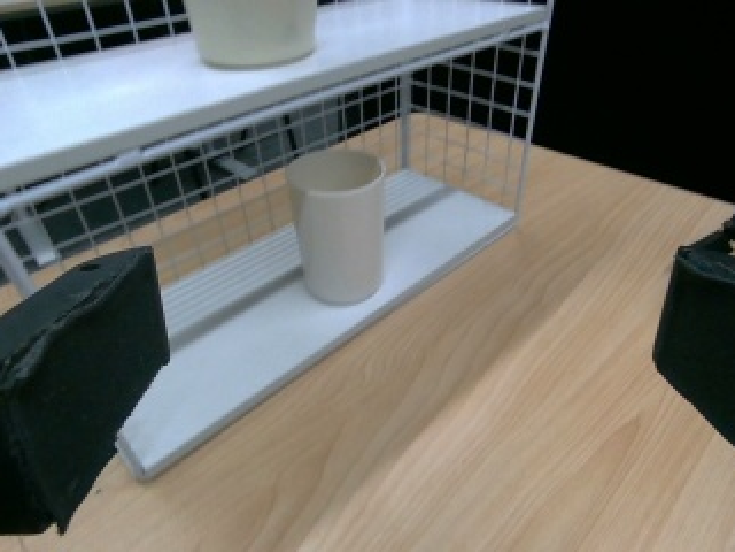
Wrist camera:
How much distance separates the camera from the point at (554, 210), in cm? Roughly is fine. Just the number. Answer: 53
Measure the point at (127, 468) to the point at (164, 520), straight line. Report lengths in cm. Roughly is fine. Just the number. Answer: 5
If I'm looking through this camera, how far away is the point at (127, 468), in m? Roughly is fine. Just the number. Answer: 0.31
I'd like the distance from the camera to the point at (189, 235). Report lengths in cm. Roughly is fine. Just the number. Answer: 52
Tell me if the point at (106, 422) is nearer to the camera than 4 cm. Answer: No.
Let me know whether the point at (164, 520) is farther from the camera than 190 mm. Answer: Yes.
